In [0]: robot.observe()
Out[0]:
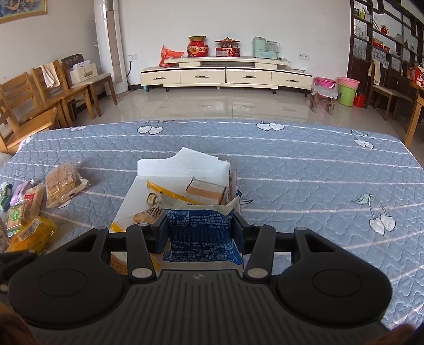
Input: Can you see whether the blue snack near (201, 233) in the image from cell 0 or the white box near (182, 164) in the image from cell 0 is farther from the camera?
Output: the white box
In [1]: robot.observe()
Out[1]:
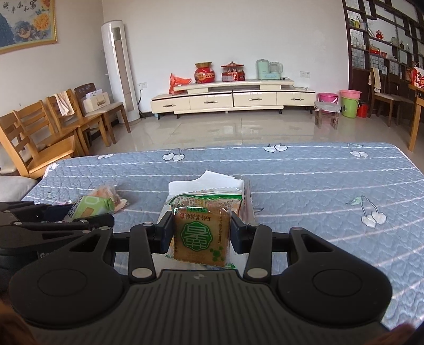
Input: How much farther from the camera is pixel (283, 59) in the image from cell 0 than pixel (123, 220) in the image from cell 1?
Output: 171.3 centimeters
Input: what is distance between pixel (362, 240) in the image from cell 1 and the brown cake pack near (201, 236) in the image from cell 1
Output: 29.0 centimeters
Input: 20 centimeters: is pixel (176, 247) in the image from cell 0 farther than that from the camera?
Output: no
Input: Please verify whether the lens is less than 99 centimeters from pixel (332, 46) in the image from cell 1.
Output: no
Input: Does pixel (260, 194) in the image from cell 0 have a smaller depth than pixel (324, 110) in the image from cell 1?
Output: yes
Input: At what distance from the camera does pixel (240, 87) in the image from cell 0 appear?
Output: 236.4 centimeters
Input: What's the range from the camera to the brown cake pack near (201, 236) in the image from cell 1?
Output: 11.2 centimeters
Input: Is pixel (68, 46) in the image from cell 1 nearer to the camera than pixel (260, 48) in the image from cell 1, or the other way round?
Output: pixel (68, 46) in the image from cell 1
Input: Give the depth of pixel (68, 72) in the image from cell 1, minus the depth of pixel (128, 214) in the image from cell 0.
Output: 148.8 centimeters
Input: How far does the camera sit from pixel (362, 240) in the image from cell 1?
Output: 22.2 centimeters
